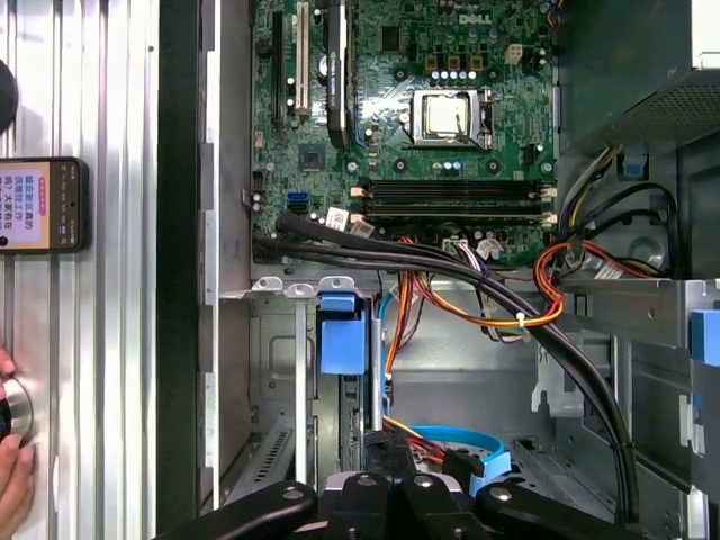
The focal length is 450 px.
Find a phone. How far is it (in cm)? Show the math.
Pixel: (43, 190)
Endpoints: (44, 158), (44, 252)
Size in pixels = 252 − 158 = 94 px
Real size ≈ 7.9 cm
Depth = focal length × real size ÷ size in pixels = 450 × 7.9 ÷ 94 = 37.8 cm
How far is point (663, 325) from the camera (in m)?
0.229
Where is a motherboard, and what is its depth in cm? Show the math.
Pixel: (403, 111)
Endpoints: (254, 132), (552, 132)
Size in pixels = 552 − 254 = 298 px
Real size ≈ 24.2 cm
Depth = focal length × real size ÷ size in pixels = 450 × 24.2 ÷ 298 = 36.5 cm
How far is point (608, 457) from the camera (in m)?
0.281
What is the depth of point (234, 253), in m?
0.325
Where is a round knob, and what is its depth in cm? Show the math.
Pixel: (16, 410)
Endpoints: (16, 380), (16, 433)
Size in pixels = 433 − 380 = 53 px
Real size ≈ 4.4 cm
Depth = focal length × real size ÷ size in pixels = 450 × 4.4 ÷ 53 = 37.4 cm
